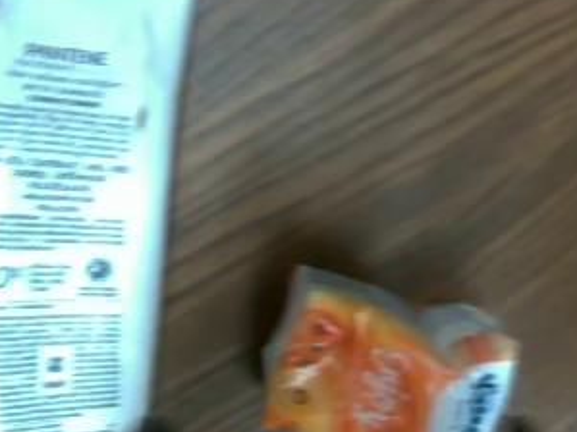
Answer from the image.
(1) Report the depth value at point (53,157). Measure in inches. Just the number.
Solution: 7
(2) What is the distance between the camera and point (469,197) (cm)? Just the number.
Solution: 22
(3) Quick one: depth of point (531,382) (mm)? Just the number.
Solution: 223
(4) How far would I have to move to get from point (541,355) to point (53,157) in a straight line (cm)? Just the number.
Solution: 18
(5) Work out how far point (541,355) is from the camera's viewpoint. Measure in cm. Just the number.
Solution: 22
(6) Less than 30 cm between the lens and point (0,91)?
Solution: Yes
